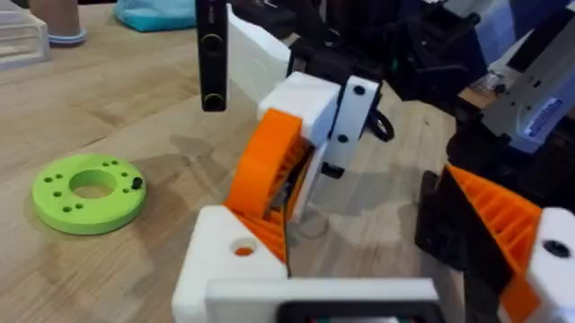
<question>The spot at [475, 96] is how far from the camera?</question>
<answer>Roughly 174 cm from the viewpoint.</answer>
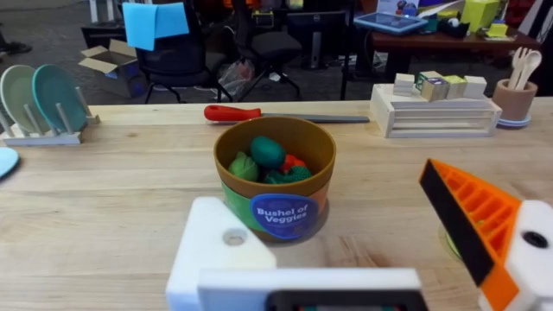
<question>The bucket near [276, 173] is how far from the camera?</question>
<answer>Roughly 36 cm from the viewpoint.</answer>
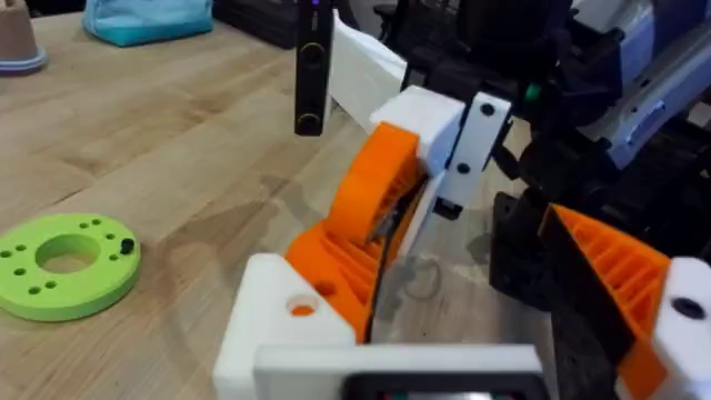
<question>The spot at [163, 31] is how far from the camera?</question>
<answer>Roughly 62 cm from the viewpoint.</answer>
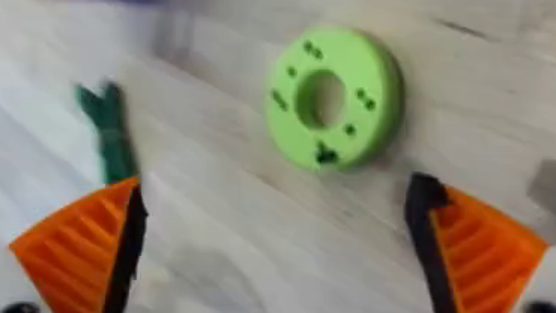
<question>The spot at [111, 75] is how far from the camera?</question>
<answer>Roughly 50 cm from the viewpoint.</answer>
